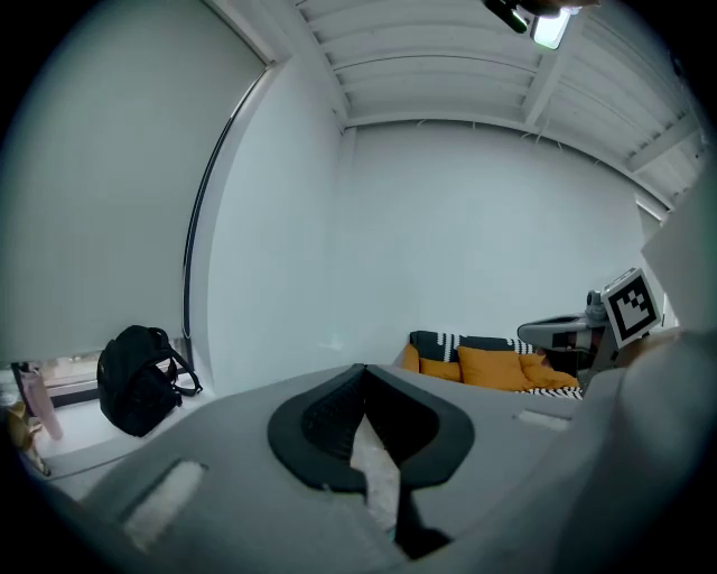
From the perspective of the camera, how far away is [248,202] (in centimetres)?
71.7

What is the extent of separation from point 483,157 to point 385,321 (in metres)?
1.839

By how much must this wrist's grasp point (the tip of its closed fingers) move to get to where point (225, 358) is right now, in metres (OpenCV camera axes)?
(-0.665, 0.311, 0.550)

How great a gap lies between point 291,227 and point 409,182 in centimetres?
111.1

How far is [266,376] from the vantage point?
0.908 metres

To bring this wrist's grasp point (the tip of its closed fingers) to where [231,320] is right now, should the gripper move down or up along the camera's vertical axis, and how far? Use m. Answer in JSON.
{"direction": "down", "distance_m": 0.125}

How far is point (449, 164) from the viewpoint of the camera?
1293mm

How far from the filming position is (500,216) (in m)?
1.186

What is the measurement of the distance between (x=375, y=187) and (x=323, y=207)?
535mm

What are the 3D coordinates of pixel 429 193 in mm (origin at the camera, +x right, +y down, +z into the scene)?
(610, -799, 1345)

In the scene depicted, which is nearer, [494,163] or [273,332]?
[273,332]

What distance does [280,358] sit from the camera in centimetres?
103.5

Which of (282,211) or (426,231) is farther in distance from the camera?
(426,231)

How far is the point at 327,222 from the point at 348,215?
0.694 ft

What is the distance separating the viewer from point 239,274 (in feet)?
2.398

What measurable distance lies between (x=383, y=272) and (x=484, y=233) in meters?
0.939

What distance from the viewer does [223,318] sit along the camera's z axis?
0.659m

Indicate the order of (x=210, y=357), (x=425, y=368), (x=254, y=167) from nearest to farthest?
(x=210, y=357) → (x=254, y=167) → (x=425, y=368)

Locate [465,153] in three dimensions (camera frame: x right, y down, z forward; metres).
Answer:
(1.013, -1.265, 1.249)

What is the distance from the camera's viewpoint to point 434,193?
1.334m

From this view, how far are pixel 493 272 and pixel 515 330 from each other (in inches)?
21.31

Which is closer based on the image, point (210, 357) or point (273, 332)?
point (210, 357)

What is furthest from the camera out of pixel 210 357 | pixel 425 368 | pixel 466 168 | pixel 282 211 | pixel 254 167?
pixel 466 168

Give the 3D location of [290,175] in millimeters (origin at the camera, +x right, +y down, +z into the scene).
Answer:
(-459, -709, 958)

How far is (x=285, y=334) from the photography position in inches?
42.41

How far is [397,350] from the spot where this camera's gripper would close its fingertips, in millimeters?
1421

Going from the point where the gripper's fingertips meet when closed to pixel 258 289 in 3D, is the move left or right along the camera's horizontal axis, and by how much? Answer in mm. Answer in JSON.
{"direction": "left", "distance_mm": 571}
